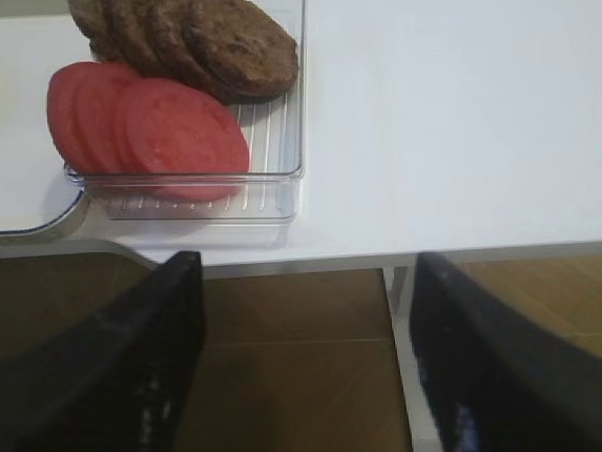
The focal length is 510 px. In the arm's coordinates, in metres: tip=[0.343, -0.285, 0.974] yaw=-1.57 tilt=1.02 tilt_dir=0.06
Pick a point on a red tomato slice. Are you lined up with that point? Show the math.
Red tomato slice: pixel (65, 83)
Going straight down, the gripper lands at: (334, 430)
Error right in the image ≈ -0.144 m
Error up in the image ≈ 0.165 m
Image right, in the arm's axes = (cos(yaw), sin(yaw)) = (cos(-1.57), sin(-1.57)) = (0.001, -1.000)
Image up, in the arm's axes = (-sin(yaw), cos(yaw)) = (1.000, 0.001)
Move = error right · image right + error up · image up = -0.144 · (0.001, -1.000) + 0.165 · (1.000, 0.001) = (0.165, 0.144) m
Goal = tip + move = (0.343, -0.285) + (0.165, 0.144) = (0.508, -0.141) m
Length of the move = √(0.165² + 0.144²) = 0.219 m
Lined up (within 0.02 m)? 0.219 ≥ 0.02, so no
